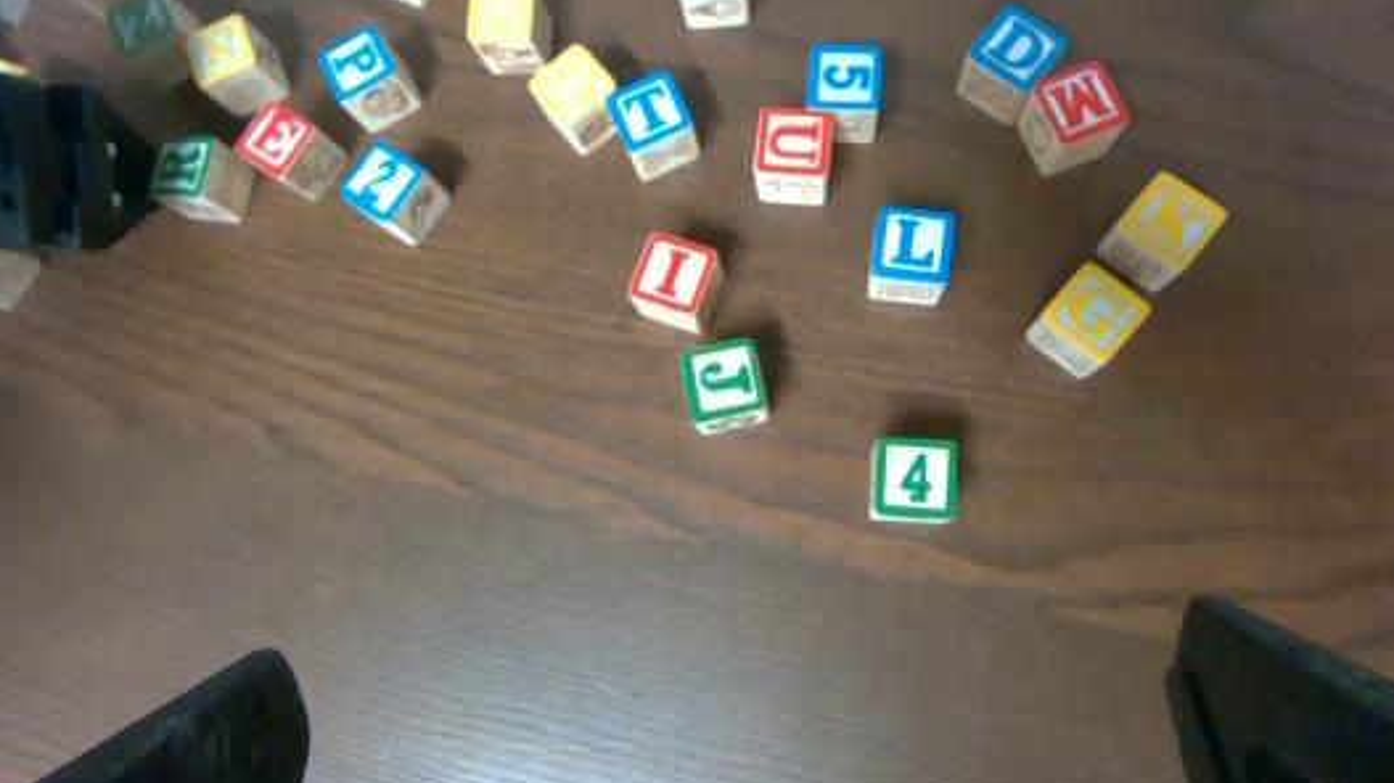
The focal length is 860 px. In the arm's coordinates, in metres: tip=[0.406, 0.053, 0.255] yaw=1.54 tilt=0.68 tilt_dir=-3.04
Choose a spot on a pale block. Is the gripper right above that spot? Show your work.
Pale block: pixel (202, 178)
Where the gripper would land: (779, 628)
Offset right in the image ≈ -0.256 m
Offset up in the image ≈ 0.194 m
Image right, in the arm's axes = (cos(yaw), sin(yaw)) = (cos(1.54), sin(1.54)) = (0.031, 1.000)
Image up, in the arm's axes = (-sin(yaw), cos(yaw)) = (-1.000, 0.031)
Move = offset right × image right + offset up × image up = -0.256 × (0.031, 1.000) + 0.194 × (-1.000, 0.031) = (-0.202, -0.250) m
Target = tip + move = (0.406, 0.053) + (-0.202, -0.250) = (0.204, -0.197) m
Length of the move = √((-0.202)² + (-0.250)²) = 0.321 m
Lined up (within 0.02 m)? 0.321 ≥ 0.02, so no
